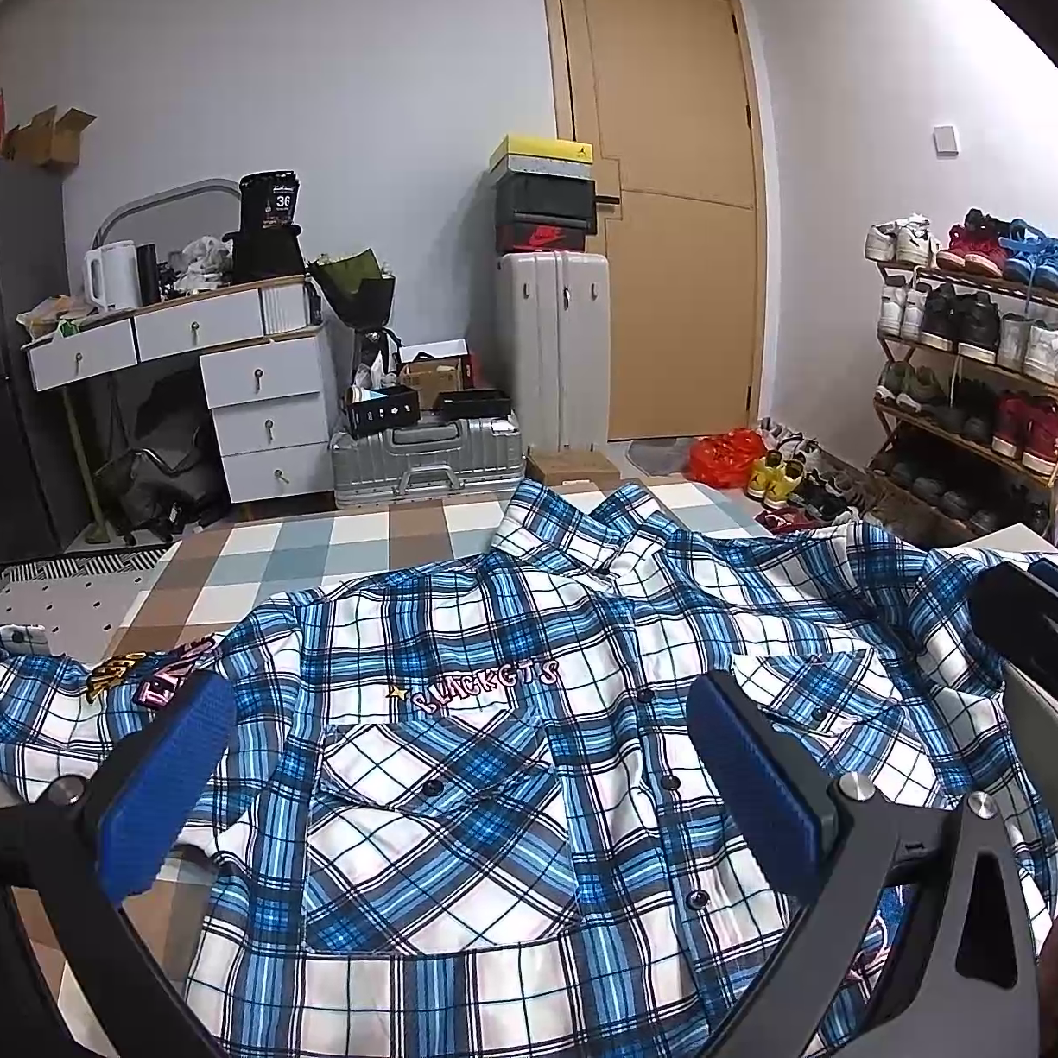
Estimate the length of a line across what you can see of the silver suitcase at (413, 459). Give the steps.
Actual size ~ 47.7 cm
Opposite edges: (332, 465), (523, 451)
Size in pixels = sqrt((523 - 332)**2 + (465 - 451)**2) = 192 px
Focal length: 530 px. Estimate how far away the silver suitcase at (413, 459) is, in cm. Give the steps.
Distance from the camera = focal length * actual size / size in pixels = 530 * 47.7 / 192 = 131.7 cm
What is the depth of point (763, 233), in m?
1.78
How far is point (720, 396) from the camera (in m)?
2.12
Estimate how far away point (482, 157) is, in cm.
156.2
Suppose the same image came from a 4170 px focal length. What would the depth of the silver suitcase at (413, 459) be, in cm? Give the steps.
Distance from the camera = focal length * actual size / size in pixels = 4170 * 47.7 / 192 = 1036.0 cm
